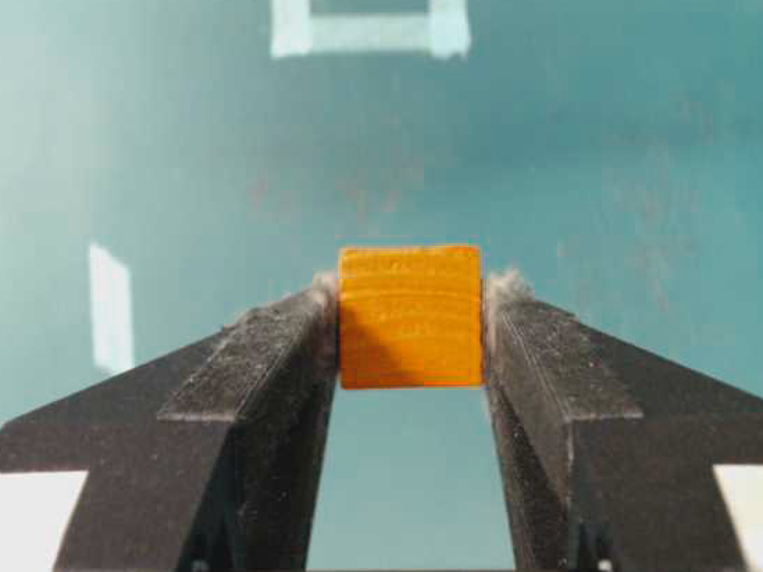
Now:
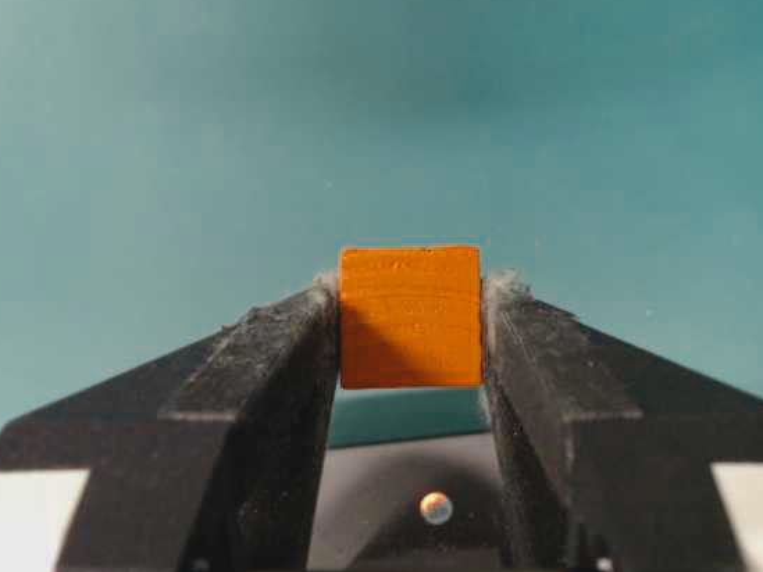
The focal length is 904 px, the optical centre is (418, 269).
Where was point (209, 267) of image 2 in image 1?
out of view
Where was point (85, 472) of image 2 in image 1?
on the gripper
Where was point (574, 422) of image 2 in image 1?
on the gripper
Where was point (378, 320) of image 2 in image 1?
moved
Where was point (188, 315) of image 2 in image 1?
out of view
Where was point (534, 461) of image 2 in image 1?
on the gripper
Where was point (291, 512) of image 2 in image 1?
on the gripper
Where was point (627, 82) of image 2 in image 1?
out of view
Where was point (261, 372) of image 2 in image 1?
on the gripper
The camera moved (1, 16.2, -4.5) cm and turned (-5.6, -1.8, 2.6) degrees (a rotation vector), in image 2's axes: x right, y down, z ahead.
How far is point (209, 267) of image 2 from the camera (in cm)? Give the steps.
In image 1: out of view, so can't triangulate
Estimated depth ≈ 33.0 cm
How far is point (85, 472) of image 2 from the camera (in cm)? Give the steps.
In image 1: it moves with the camera, so can't triangulate
Estimated depth ≈ 7.8 cm
